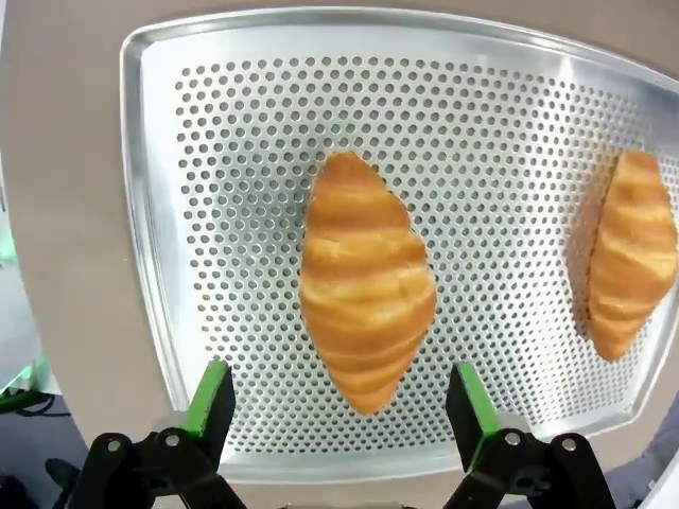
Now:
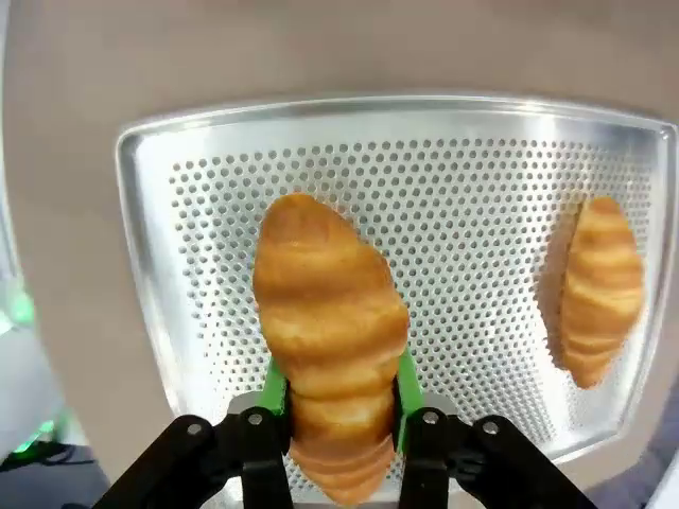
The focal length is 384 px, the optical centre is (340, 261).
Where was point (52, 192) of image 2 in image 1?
[45, 100]
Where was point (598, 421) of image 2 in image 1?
[612, 401]
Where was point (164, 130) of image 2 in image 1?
[175, 30]
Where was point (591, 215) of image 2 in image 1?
[628, 168]
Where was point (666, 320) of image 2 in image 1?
out of view
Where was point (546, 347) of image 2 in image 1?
[572, 310]
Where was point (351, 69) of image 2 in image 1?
out of view
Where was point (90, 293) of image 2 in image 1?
[75, 212]
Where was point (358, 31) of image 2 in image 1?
out of view
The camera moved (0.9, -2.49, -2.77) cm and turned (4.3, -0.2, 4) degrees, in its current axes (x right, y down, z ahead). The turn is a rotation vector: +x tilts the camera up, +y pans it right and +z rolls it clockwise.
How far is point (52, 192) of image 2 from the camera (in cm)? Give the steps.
In image 1: (45, 100)
Lens distortion: too large to triangulate
Estimated depth ≈ 20.0 cm
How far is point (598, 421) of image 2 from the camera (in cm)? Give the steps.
In image 1: (612, 401)
Lens distortion: too large to triangulate
Estimated depth ≈ 29.3 cm
